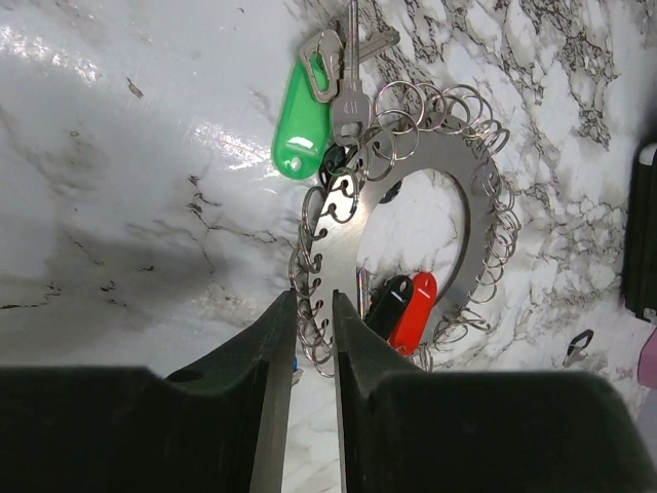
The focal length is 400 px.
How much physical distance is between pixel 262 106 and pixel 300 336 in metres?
0.102

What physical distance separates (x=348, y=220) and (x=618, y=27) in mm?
264

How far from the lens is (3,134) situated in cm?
10.8

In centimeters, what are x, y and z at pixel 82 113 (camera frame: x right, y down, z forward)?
(-7.3, -4.0, 11.7)

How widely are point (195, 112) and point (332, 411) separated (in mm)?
164

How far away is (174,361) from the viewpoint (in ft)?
0.510

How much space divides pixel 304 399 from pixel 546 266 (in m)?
0.229

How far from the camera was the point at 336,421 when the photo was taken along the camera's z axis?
0.222 m

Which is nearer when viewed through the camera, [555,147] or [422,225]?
[422,225]

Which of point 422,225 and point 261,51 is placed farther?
point 422,225

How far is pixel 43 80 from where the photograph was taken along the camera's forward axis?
0.109 meters

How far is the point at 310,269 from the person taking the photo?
0.172m

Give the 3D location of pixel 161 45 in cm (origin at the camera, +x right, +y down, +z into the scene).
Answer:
(-5.3, -6.4, 12.3)

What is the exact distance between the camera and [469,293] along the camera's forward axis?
10.16 inches

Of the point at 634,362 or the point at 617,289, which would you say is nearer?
the point at 617,289

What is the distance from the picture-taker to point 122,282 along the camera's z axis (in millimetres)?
136

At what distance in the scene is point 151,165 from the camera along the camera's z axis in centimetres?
13.1
